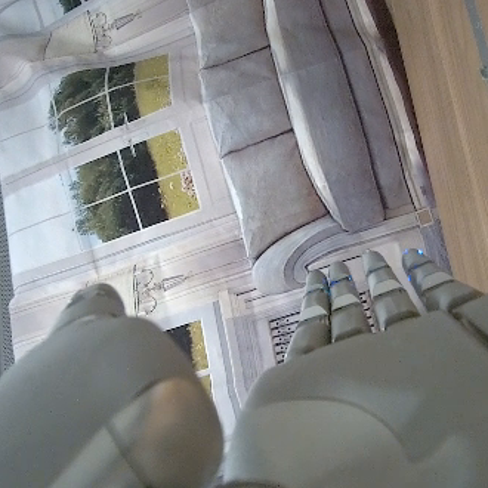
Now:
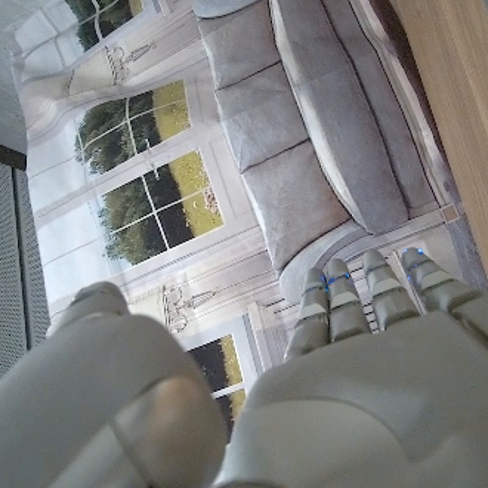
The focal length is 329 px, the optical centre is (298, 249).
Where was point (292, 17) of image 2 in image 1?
[284, 1]
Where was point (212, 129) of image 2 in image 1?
[193, 109]
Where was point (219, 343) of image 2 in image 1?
[187, 328]
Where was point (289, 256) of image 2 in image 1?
[264, 246]
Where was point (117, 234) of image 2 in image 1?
[89, 209]
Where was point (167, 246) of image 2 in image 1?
[140, 225]
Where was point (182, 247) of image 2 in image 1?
[155, 228]
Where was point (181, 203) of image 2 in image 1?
[157, 183]
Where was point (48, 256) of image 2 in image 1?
[14, 226]
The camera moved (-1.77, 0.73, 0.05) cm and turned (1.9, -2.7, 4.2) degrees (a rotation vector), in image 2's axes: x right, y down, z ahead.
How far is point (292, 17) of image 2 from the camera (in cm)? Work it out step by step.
In image 1: (284, 1)
Lens distortion: small, but non-square pixels can throw off triangulation
Depth ≈ 67.1 cm
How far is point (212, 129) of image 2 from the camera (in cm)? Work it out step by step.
In image 1: (193, 109)
Lens distortion: small, but non-square pixels can throw off triangulation
Depth ≈ 63.9 cm
